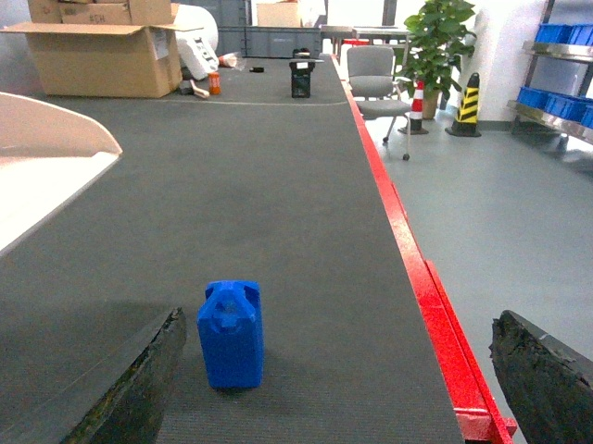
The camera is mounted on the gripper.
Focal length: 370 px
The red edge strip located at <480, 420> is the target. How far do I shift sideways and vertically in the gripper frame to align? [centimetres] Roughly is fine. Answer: 14 centimetres right; 22 centimetres down
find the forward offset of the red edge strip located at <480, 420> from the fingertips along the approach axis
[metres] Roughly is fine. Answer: approx. 0.11 metres
